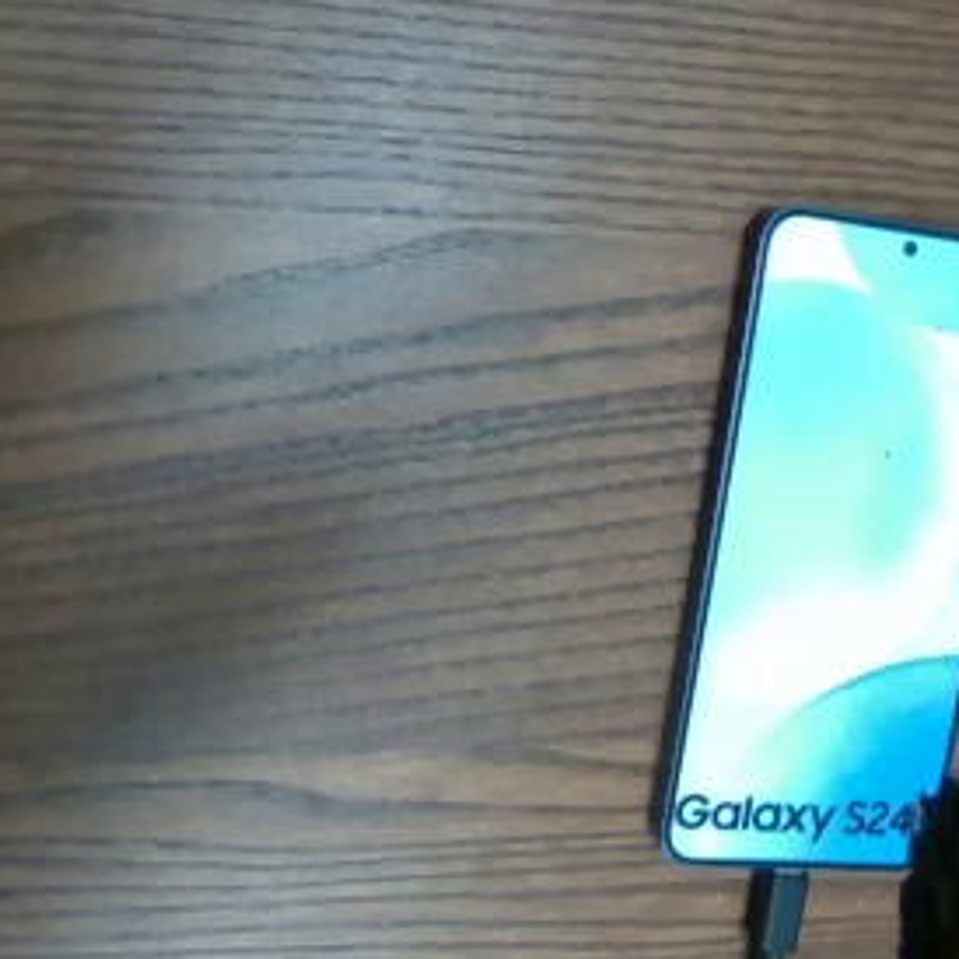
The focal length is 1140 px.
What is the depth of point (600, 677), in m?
0.273
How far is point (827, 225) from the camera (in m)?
0.259
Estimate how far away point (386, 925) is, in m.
0.271
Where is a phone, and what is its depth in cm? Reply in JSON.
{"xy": [876, 379], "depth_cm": 26.6}
